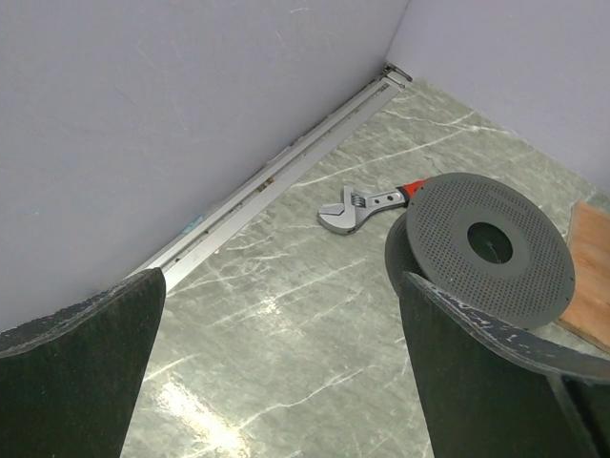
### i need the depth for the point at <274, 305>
0.436m

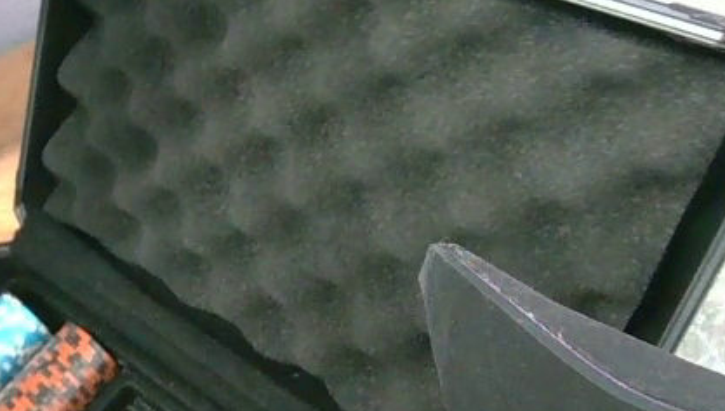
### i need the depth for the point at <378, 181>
0.321m

